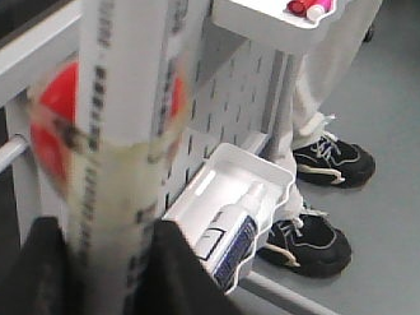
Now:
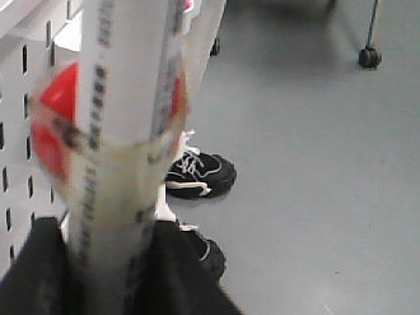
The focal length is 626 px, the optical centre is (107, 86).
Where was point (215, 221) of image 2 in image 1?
[346, 211]
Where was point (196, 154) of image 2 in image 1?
[333, 141]
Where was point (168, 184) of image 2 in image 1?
[299, 167]
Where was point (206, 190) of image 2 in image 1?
[340, 179]
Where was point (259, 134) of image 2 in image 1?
[405, 129]
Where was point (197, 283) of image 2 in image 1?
on the gripper
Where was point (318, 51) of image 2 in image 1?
out of view
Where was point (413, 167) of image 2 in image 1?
out of view
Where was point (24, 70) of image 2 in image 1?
hidden
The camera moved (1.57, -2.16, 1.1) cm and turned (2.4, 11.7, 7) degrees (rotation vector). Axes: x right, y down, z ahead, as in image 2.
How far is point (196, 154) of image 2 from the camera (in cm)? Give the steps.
Same point in image 1: (333, 141)
Lens distortion: small
With the camera's turn undone = (333, 141) rotated by (-2.4, -11.7, -7) degrees = (204, 145)
Disparity in y = 145 − 154 = -9 px, too small to triangulate
Estimated depth ≈ 133.7 cm
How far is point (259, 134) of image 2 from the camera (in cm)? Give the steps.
Same point in image 1: (405, 129)
Lens distortion: small
With the camera's turn undone = (405, 129) rotated by (-2.4, -11.7, -7) degrees = (265, 125)
Disparity in y = 125 − 134 = -9 px, too small to triangulate
Estimated depth ≈ 149.5 cm
